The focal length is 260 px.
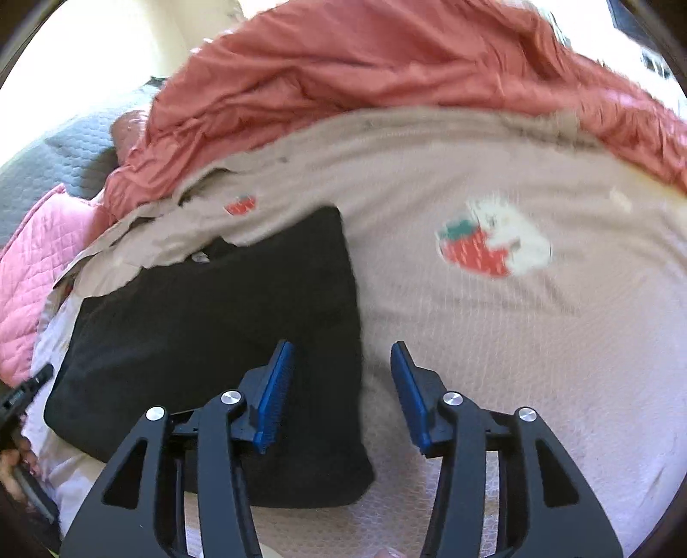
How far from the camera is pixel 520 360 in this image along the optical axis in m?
0.121

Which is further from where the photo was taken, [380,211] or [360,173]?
[360,173]

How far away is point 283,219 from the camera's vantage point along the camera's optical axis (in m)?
0.282

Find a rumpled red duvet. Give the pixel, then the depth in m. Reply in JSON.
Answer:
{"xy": [387, 73], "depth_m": 0.352}

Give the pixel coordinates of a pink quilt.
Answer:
(26, 275)

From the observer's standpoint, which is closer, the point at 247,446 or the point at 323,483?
the point at 247,446

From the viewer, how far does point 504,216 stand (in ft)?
0.641

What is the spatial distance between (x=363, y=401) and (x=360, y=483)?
4.8cm

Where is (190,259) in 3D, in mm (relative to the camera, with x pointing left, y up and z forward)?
(172, 27, 266)

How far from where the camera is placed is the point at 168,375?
15.0 centimetres

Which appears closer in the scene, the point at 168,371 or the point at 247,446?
the point at 247,446

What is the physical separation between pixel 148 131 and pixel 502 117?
0.813 meters

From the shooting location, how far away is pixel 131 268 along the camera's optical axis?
0.338 metres

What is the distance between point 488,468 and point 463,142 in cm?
38.4

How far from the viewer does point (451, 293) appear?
166 millimetres

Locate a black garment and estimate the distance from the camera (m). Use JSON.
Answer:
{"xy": [215, 322], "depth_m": 0.175}

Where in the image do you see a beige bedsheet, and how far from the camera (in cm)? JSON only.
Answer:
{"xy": [472, 344], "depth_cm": 13.8}

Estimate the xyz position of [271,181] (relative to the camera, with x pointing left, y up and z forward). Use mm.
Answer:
(104, 150, 363)

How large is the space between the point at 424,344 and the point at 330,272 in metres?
0.083

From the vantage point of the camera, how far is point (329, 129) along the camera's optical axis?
15.25 inches

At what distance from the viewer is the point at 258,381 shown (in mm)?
89
